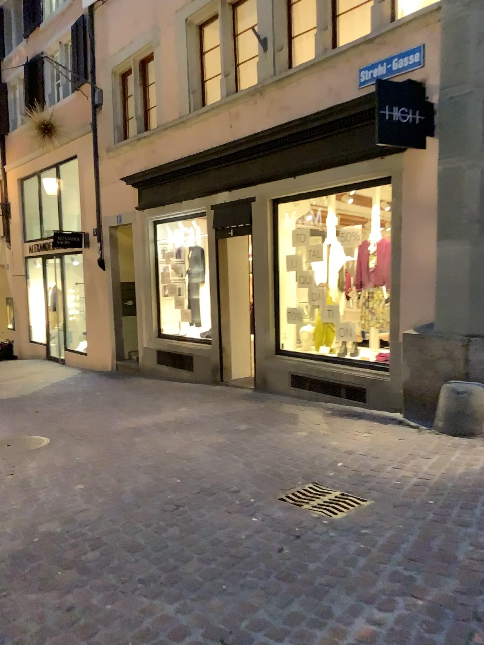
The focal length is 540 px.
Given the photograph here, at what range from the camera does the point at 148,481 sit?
3.96 meters

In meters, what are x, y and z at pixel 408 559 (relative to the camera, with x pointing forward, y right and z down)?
(2.55, 0.80, 1.16)

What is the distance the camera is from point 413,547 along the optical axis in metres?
2.67

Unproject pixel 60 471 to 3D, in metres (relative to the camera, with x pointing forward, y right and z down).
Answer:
(4.31, -1.45, 1.25)

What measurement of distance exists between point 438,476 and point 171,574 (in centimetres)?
201

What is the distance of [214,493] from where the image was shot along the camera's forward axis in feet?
11.8

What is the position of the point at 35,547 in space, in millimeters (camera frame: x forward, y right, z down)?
(2908, -1117, 1257)

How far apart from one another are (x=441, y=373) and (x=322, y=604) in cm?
296

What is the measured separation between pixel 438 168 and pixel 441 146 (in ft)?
0.63

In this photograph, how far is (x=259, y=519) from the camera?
3.12m

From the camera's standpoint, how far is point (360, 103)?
495cm

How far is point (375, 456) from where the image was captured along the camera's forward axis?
4.11 m

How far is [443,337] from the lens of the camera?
4.75m

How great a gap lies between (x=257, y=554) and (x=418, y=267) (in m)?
3.18

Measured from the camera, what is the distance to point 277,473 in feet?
12.9

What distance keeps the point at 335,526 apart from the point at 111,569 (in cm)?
121

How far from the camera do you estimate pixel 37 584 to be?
2498 mm
